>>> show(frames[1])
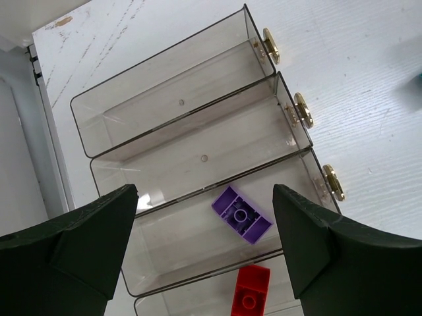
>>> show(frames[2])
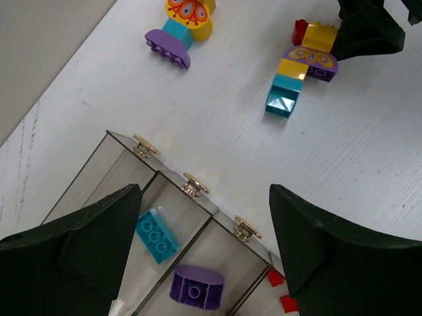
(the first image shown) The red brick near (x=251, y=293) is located 0.166 m from the end effector's fingertips.
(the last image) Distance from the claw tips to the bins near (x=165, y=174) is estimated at 0.149 m.
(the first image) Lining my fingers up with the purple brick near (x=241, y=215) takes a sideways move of 0.036 m to the right.
